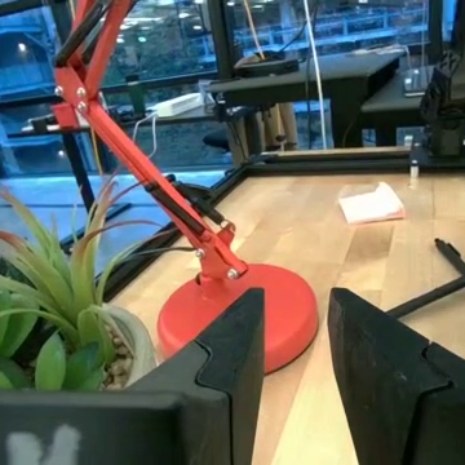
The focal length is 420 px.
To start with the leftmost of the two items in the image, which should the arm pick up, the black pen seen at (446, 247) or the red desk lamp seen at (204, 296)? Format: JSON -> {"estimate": "the red desk lamp"}
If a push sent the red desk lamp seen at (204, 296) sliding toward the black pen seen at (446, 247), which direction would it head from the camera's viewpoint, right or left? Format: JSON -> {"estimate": "right"}
